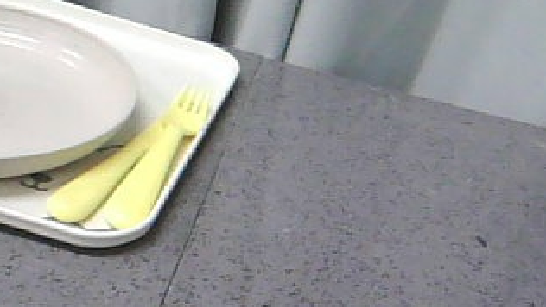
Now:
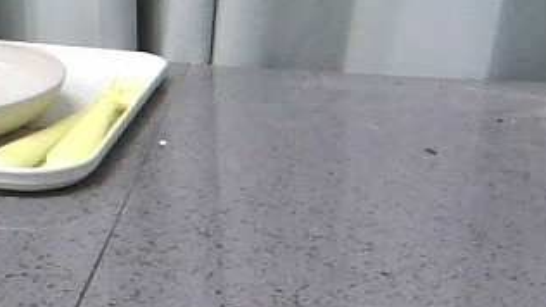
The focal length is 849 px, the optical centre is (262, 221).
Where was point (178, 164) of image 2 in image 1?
[231, 222]
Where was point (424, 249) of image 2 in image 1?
out of view
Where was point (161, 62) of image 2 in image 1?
[234, 66]
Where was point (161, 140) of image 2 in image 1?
[219, 182]
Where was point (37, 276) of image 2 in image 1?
out of view
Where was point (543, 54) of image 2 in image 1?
out of view
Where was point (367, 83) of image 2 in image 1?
[436, 119]
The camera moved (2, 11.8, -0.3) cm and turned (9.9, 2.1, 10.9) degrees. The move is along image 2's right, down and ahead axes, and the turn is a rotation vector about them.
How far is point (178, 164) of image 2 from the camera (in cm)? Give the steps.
Same point in image 1: (231, 222)
Lens distortion: small
Without the rotation = (231, 222) rotated by (-9.9, -2.1, -10.9) degrees = (214, 378)
Shift in y = 378 − 164 = 214 px
Pixels from centre = 378 − 221 = 157 px
Depth = (focal length × move down − pixels from centre × move ahead) ÷ shift = (849 × 11.8 − 157 × (-0.3)) ÷ 214 = (10018.2 − (-47.1)) ÷ 214 = 10065.3 ÷ 214 = 47.0 cm
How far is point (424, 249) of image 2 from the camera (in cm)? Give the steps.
Same point in image 1: out of view, so can't triangulate
Depth by eye ≈ 38.6 cm
